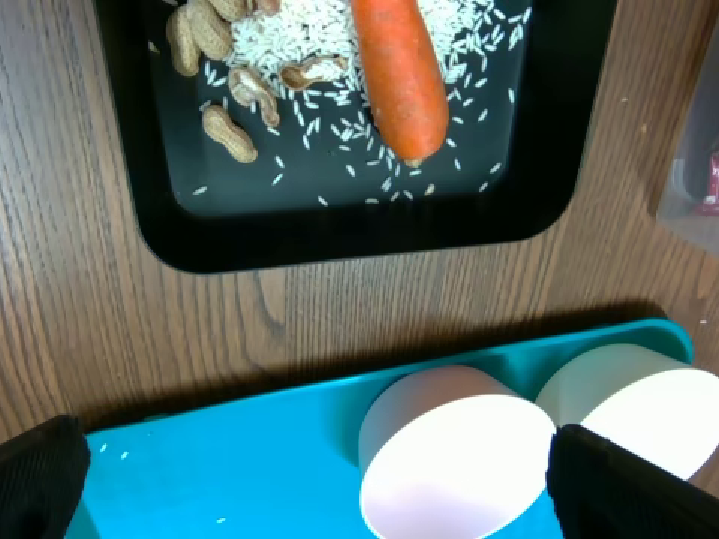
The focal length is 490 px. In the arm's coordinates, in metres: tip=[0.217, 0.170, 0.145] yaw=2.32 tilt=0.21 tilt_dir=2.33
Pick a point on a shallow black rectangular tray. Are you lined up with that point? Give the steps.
Shallow black rectangular tray: at (252, 226)
Going straight down, the gripper lands at: (249, 204)
Offset right in the picture ≈ 0.000 m
Offset up in the picture ≈ -0.010 m
Picture right, in the arm's axes = (cos(yaw), sin(yaw)) = (cos(2.32), sin(2.32)) = (-0.681, 0.732)
Picture up, in the arm's axes = (-sin(yaw), cos(yaw)) = (-0.732, -0.681)
Move = offset right · picture right + offset up · picture up = 0.000 · (-0.681, 0.732) + (-0.010) · (-0.732, -0.681) = (0.007, 0.007) m
Goal = tip + move = (0.217, 0.170) + (0.007, 0.007) = (0.224, 0.177) m
Length of the move = √(0.007² + 0.007²) = 0.010 m
Lined up (within 0.02 m)? 0.010 < 0.02, so yes
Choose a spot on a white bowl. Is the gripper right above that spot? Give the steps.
White bowl: at (652, 403)
Going straight down, the gripper lands at: (249, 204)
Offset right in the picture ≈ 0.223 m
Offset up in the picture ≈ -0.120 m
Picture right, in the arm's axes = (cos(yaw), sin(yaw)) = (cos(2.32), sin(2.32)) = (-0.681, 0.732)
Picture up, in the arm's axes = (-sin(yaw), cos(yaw)) = (-0.732, -0.681)
Move = offset right · picture right + offset up · picture up = 0.223 · (-0.681, 0.732) + (-0.120) · (-0.732, -0.681) = (-0.064, 0.245) m
Goal = tip + move = (0.217, 0.170) + (-0.064, 0.245) = (0.153, 0.415) m
Length of the move = √((-0.064)² + 0.245²) = 0.253 m
Lined up (within 0.02 m)? 0.253 ≥ 0.02, so no
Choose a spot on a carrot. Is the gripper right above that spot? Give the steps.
Carrot: at (402, 69)
Going straight down, the gripper lands at: (249, 204)
Offset right in the picture ≈ 0.059 m
Offset up in the picture ≈ 0.059 m
Picture right, in the arm's axes = (cos(yaw), sin(yaw)) = (cos(2.32), sin(2.32)) = (-0.681, 0.732)
Picture up, in the arm's axes = (-sin(yaw), cos(yaw)) = (-0.732, -0.681)
Move = offset right · picture right + offset up · picture up = 0.059 · (-0.681, 0.732) + 0.059 · (-0.732, -0.681) = (-0.083, 0.003) m
Goal = tip + move = (0.217, 0.170) + (-0.083, 0.003) = (0.134, 0.173) m
Length of the move = √((-0.083)² + 0.003²) = 0.083 m
Lined up (within 0.02 m)? 0.083 ≥ 0.02, so no
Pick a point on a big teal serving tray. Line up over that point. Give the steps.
Big teal serving tray: at (235, 469)
Going straight down, the gripper lands at: (249, 204)
Offset right in the picture ≈ -0.019 m
Offset up in the picture ≈ -0.171 m
Picture right, in the arm's axes = (cos(yaw), sin(yaw)) = (cos(2.32), sin(2.32)) = (-0.681, 0.732)
Picture up, in the arm's axes = (-sin(yaw), cos(yaw)) = (-0.732, -0.681)
Move = offset right · picture right + offset up · picture up = -0.019 · (-0.681, 0.732) + (-0.171) · (-0.732, -0.681) = (0.138, 0.103) m
Goal = tip + move = (0.217, 0.170) + (0.138, 0.103) = (0.355, 0.273) m
Length of the move = √(0.138² + 0.103²) = 0.172 m
Lined up before the move (within 0.02 m)? 0.172 ≥ 0.02, so no
